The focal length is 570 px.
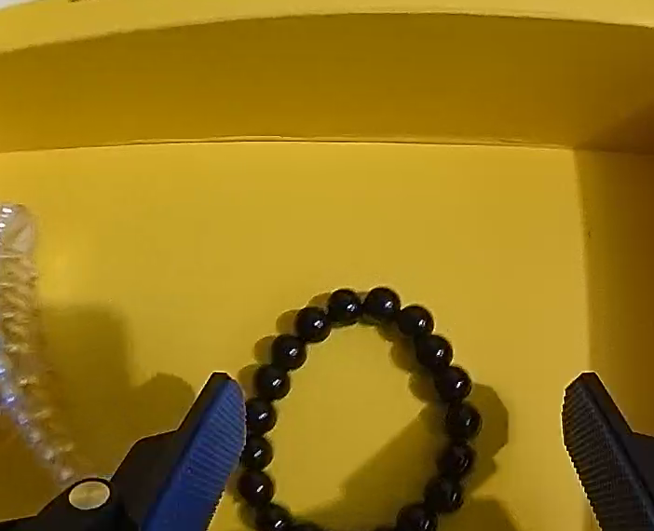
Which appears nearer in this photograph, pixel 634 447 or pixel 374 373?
pixel 634 447

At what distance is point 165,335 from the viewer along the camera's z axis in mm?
168

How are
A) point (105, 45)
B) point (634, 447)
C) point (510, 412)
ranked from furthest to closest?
point (105, 45), point (510, 412), point (634, 447)

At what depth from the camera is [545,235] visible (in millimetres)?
155

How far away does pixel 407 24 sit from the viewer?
0.445ft

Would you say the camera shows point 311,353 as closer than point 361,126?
Yes

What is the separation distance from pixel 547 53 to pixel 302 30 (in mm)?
65

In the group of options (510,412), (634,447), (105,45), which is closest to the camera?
(634,447)

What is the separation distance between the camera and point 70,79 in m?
0.17

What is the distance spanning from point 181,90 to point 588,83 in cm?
12.1

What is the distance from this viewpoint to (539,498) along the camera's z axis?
12.8cm

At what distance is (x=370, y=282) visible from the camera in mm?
161

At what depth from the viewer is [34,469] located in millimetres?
161

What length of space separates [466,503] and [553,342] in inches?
1.89

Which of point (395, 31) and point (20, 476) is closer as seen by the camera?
point (395, 31)

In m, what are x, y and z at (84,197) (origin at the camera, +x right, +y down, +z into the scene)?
(-0.090, -0.024, 0.198)

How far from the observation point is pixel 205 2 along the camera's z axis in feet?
0.49

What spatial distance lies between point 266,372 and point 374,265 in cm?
4.3

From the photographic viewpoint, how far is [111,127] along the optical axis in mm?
195

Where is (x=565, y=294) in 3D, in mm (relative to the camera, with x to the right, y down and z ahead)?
(64, 8, 147)

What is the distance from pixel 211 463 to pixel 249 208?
0.312 feet

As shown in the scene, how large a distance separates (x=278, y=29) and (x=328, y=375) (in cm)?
9.3

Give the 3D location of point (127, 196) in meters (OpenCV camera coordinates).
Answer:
(-0.071, -0.024, 0.194)
